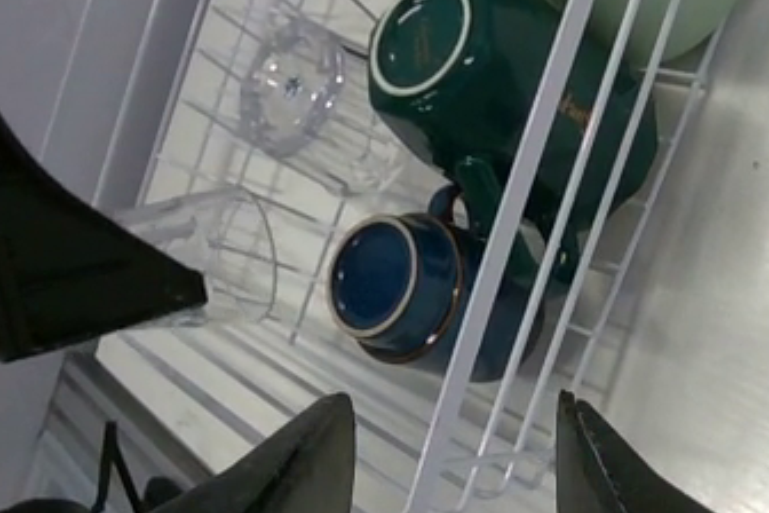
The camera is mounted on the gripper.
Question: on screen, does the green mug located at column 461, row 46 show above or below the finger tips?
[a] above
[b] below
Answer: [a]

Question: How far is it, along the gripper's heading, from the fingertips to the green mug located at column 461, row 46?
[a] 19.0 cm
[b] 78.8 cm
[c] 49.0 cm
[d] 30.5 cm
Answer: [a]

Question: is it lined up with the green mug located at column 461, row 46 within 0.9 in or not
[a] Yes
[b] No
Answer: [b]

